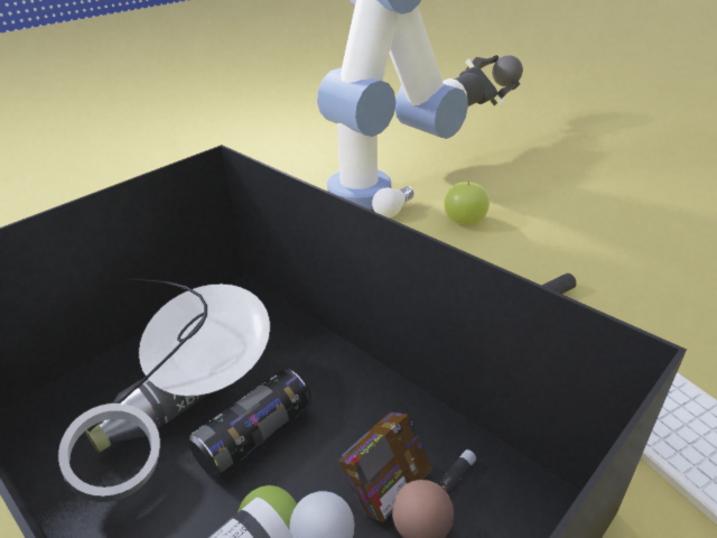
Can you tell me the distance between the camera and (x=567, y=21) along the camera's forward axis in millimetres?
2210

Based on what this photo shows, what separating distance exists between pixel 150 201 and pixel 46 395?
27.2 cm

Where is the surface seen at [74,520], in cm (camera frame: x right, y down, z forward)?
(-28.2, 25.0, 55.6)

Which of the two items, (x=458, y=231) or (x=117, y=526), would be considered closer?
(x=117, y=526)

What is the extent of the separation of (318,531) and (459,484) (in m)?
0.18

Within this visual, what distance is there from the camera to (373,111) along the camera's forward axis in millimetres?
948

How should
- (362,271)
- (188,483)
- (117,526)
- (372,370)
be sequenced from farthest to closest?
(372,370)
(362,271)
(188,483)
(117,526)

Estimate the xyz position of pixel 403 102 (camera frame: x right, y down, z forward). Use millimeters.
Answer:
(86, -315, 1059)

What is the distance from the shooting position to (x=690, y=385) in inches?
25.91

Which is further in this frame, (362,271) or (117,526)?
(362,271)

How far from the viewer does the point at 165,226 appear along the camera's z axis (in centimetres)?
74.5

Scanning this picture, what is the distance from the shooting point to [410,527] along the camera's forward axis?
0.50 meters

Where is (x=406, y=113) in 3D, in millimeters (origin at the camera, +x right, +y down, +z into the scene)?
(91, -296, 1065)

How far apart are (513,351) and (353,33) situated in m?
0.62

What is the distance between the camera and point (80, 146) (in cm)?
134.1

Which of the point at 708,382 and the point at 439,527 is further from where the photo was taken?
the point at 708,382

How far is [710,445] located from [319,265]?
47.9 cm

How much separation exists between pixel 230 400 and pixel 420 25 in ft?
2.24

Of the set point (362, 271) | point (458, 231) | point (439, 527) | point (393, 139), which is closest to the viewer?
point (439, 527)

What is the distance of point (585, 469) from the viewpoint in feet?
1.79

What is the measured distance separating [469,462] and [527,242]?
465 millimetres

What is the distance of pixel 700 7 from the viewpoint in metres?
2.35

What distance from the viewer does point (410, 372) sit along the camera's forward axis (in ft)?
2.24
